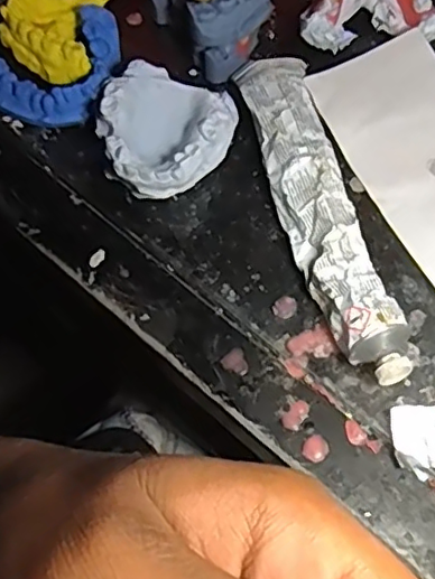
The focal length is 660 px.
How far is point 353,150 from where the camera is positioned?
1.111 ft

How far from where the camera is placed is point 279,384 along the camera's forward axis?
0.976 ft

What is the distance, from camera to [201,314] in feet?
1.03

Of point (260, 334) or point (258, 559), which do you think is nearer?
point (258, 559)

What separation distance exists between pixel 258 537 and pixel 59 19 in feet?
1.03

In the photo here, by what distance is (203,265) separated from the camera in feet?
1.06

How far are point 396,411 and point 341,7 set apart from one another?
23.0cm

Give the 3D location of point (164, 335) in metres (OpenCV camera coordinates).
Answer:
(-0.023, 0.021, 0.310)

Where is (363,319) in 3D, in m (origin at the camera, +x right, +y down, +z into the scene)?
(0.063, 0.013, 0.277)

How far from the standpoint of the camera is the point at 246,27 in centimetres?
34.7

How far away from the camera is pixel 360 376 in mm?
295

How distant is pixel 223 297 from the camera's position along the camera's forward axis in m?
0.32

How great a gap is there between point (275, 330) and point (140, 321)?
6.2 cm

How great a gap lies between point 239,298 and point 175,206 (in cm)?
5.9

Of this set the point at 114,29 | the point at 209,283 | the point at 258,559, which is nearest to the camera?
the point at 258,559

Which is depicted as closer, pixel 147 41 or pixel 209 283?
pixel 209 283

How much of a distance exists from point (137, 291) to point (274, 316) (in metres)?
0.07

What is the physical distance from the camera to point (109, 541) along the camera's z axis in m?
0.14

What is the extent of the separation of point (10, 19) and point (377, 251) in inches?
8.75

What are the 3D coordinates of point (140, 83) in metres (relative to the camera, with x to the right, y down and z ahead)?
(-0.037, -0.103, 0.333)

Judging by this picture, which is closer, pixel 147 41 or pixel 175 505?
pixel 175 505

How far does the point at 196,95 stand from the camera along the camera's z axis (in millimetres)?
340

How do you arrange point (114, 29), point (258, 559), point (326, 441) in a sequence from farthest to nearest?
point (114, 29) → point (326, 441) → point (258, 559)
